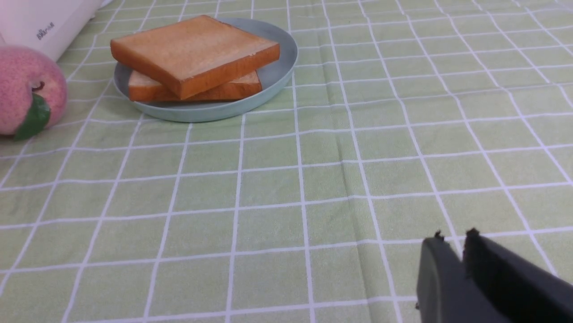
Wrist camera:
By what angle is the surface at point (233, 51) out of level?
About 6°
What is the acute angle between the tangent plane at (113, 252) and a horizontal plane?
About 0°
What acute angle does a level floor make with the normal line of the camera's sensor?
About 42°
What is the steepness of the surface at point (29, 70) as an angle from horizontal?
About 60°
